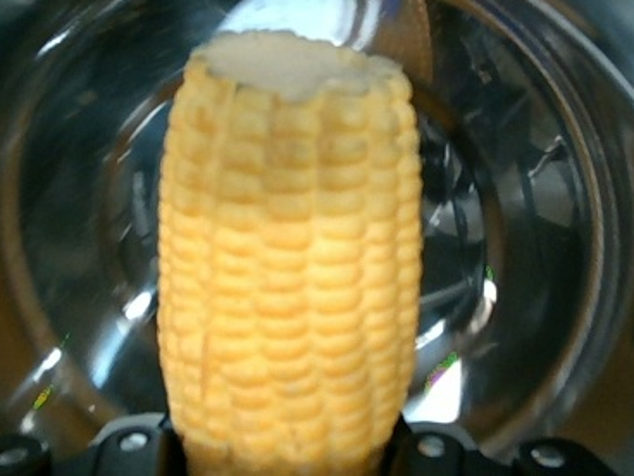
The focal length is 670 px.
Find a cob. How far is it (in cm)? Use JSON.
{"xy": [292, 162], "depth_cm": 10.4}
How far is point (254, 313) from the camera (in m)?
0.109
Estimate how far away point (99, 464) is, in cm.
11.1
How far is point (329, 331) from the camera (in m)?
0.110
